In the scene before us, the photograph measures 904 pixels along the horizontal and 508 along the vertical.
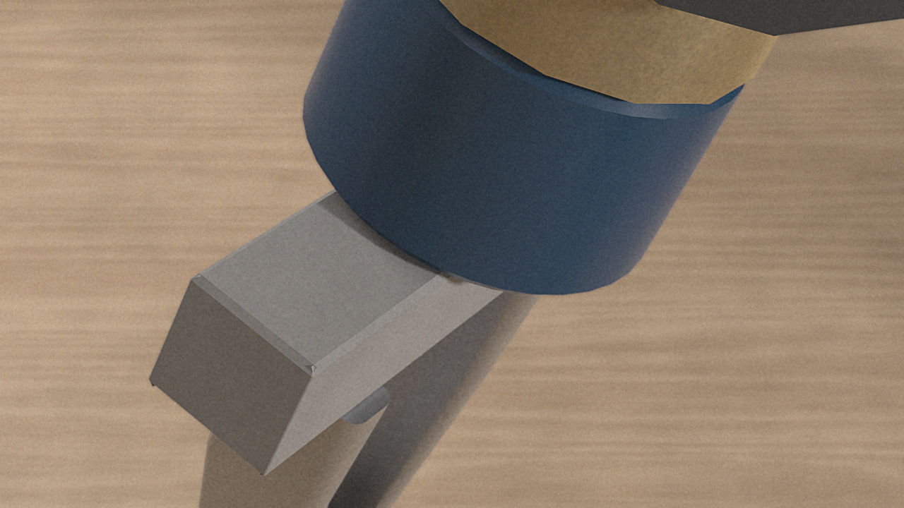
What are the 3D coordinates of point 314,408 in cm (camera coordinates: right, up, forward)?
(-2.2, -2.5, 34.7)

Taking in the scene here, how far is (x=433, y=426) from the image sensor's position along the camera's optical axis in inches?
17.54

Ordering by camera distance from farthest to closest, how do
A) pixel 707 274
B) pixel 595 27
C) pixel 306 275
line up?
pixel 707 274, pixel 306 275, pixel 595 27

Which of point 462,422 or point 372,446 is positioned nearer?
point 372,446

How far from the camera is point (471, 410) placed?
0.636m

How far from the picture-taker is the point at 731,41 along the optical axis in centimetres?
33.6

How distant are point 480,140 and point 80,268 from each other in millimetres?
361

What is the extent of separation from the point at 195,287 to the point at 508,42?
62 mm

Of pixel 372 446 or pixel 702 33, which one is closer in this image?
pixel 702 33

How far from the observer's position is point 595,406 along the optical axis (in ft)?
2.086

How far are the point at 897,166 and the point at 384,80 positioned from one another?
39.2 centimetres

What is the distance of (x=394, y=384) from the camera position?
0.447 meters

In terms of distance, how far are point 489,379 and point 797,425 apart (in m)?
0.091

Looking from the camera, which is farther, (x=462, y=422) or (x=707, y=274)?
(x=707, y=274)

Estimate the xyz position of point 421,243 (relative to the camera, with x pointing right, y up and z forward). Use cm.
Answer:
(-0.5, 0.2, 35.7)

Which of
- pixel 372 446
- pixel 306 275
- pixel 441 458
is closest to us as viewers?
pixel 306 275

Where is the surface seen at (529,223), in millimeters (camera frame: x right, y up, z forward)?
(13, 5, 352)

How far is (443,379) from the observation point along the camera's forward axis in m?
0.442

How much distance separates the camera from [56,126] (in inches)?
28.79

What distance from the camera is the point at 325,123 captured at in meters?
0.365

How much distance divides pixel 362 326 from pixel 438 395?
0.329 ft

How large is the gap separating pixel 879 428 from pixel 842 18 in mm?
332

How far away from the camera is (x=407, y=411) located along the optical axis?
44.7 cm
